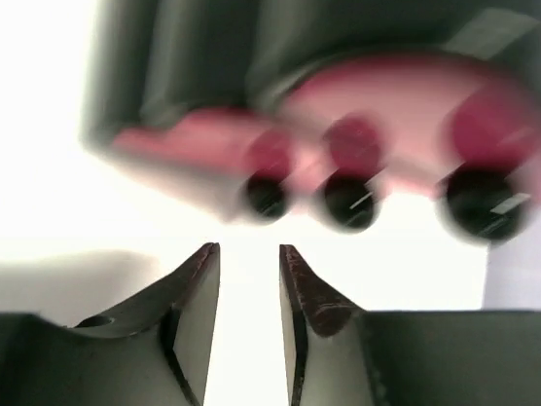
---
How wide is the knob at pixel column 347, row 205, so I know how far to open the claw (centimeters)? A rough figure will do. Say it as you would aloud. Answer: Two centimetres
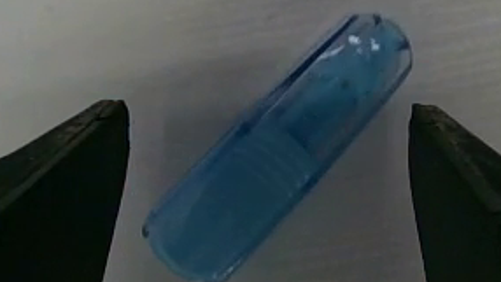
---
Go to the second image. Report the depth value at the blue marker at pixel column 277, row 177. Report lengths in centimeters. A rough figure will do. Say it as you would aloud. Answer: Seventeen centimetres
